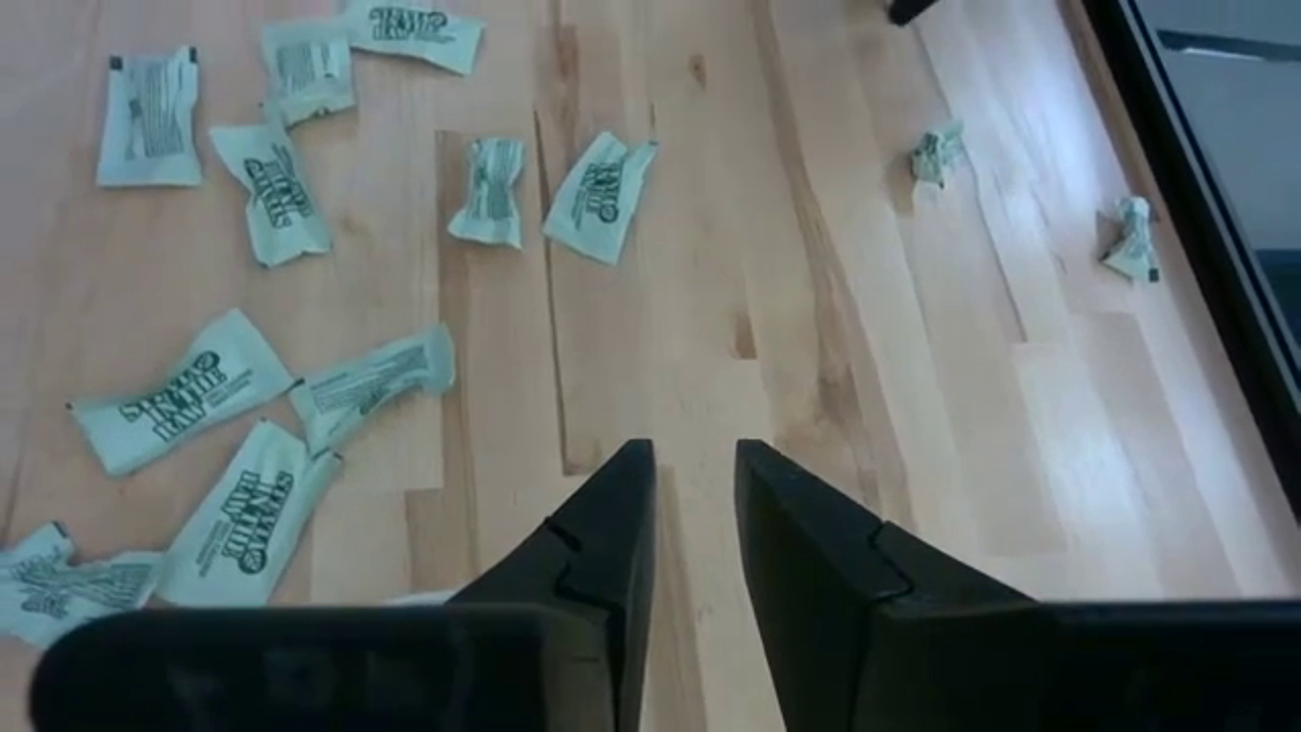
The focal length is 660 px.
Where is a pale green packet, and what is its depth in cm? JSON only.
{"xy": [598, 196], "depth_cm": 28.7}
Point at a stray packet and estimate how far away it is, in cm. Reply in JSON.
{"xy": [228, 377], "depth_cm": 23.2}
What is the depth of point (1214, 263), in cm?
36.0
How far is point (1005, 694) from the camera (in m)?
0.041
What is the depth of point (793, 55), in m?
0.350
